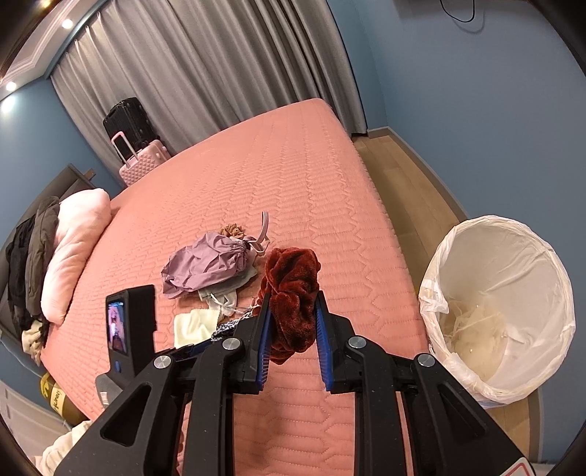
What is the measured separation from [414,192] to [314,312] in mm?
1154

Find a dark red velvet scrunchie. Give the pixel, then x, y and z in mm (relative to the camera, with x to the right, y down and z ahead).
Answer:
(291, 289), at (-1, 20, 106)

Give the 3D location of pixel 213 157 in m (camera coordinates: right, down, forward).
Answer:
(-0.326, -0.362, 0.842)

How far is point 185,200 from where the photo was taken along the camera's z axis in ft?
2.141

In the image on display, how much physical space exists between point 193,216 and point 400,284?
0.504 m

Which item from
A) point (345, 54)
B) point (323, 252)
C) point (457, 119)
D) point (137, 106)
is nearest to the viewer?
point (323, 252)

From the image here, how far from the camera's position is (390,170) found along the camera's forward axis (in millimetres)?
1212

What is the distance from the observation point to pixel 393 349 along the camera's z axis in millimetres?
212

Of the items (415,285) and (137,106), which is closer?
(415,285)

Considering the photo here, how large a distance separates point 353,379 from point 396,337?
0.625ft

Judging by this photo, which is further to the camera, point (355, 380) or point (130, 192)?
point (130, 192)

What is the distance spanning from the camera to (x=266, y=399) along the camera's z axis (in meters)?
0.214

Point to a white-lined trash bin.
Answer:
(501, 304)

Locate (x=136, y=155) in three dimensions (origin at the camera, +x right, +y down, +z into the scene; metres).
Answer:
(-1.270, -0.736, 1.415)

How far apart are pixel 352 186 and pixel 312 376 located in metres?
0.329

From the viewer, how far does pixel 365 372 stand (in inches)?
2.47

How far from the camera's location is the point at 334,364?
2.80 inches

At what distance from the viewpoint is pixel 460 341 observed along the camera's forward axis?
0.935ft

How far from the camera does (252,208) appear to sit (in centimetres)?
46.7
